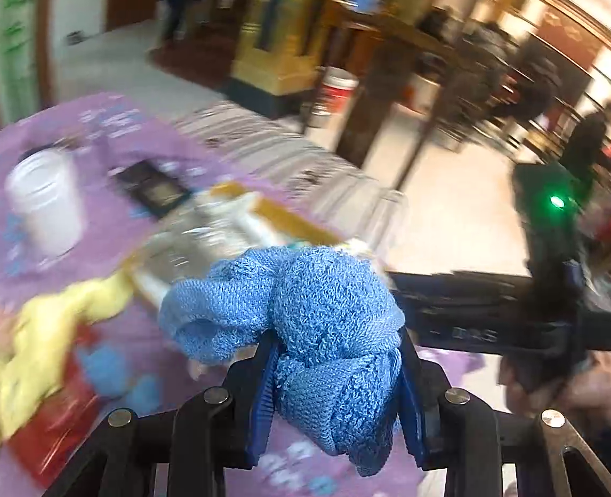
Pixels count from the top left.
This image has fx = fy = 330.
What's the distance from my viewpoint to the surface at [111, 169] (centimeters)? 42.1
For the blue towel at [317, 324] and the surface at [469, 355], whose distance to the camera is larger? surface at [469, 355]
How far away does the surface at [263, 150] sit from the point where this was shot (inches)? 31.8
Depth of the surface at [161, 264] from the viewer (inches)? 12.0
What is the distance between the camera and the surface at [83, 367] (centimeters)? 23.4
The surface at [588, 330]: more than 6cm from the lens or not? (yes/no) yes
